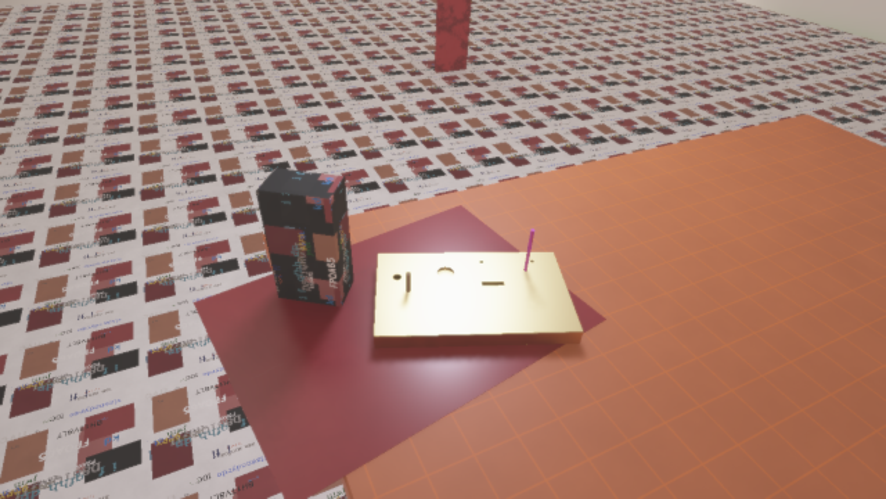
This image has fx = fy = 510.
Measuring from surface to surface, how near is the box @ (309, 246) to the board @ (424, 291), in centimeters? About 2.5 cm.
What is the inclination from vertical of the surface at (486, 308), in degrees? About 90°.
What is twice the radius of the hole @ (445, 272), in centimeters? About 1.8 cm.
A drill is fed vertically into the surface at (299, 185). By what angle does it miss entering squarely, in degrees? About 0°.
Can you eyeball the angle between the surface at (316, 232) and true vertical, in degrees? About 0°.
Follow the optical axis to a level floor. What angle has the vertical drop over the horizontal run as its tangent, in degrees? About 38°.
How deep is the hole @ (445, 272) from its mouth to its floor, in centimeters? About 0.5 cm.
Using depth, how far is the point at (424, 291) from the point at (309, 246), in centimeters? About 12.0 cm.
